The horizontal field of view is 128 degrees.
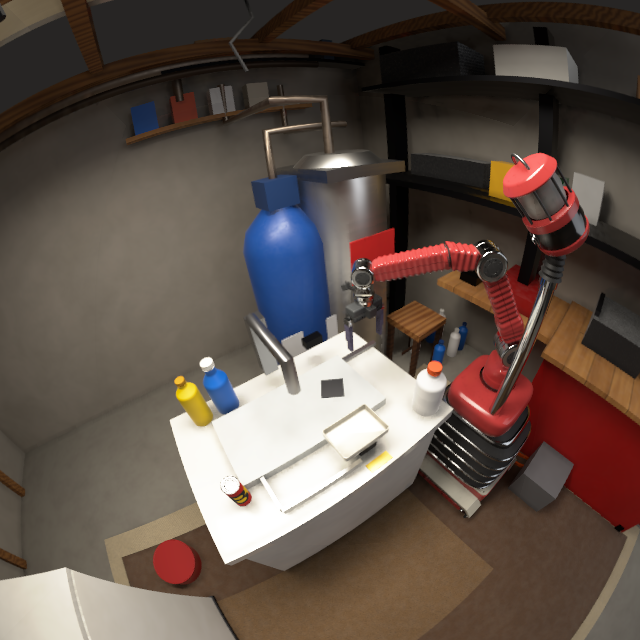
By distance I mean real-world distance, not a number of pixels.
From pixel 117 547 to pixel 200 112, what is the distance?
9.904 ft

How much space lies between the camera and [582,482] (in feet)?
3.331

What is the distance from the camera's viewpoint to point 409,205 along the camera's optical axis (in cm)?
230.4

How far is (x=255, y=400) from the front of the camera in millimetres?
1083

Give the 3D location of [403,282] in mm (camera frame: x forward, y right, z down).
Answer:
(2588, 779, -350)

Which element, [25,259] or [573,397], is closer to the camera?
[573,397]

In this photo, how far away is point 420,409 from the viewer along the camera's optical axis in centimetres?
96.2

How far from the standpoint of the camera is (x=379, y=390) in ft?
3.639

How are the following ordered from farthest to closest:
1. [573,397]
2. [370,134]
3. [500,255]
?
[370,134]
[573,397]
[500,255]

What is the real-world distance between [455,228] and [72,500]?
379.0cm

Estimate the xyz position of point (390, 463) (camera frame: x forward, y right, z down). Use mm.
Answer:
(850, 234, 475)

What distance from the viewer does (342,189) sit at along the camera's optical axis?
1.280 meters

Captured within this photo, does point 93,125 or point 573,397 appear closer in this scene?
point 573,397

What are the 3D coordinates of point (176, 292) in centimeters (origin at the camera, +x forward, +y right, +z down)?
(209.5, -114.8, -22.0)

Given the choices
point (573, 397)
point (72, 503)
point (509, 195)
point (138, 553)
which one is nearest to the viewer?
point (509, 195)

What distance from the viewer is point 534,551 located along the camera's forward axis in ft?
2.976

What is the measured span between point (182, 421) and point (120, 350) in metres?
1.441

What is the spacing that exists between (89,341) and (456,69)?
3139 mm

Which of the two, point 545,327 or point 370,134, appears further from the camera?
point 370,134

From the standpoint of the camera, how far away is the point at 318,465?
877 millimetres

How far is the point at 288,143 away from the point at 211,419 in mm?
2082

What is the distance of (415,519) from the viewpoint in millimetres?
1274

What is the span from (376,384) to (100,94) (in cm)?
214.8
